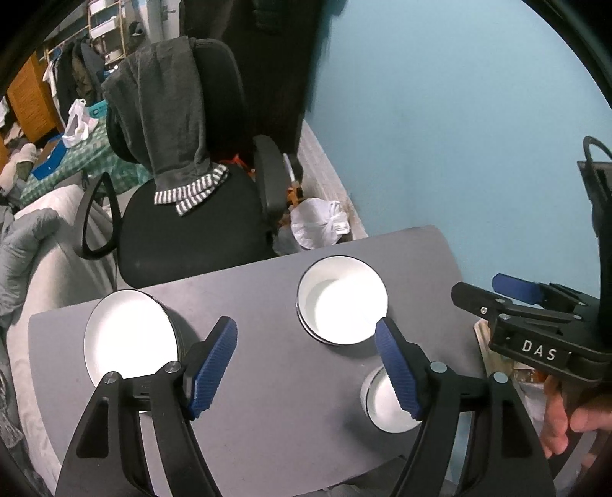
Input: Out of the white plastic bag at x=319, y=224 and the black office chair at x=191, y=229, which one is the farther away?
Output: The white plastic bag is deeper.
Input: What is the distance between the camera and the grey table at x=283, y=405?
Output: Around 278 millimetres.
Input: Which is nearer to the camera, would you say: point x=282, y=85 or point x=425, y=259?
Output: Point x=425, y=259.
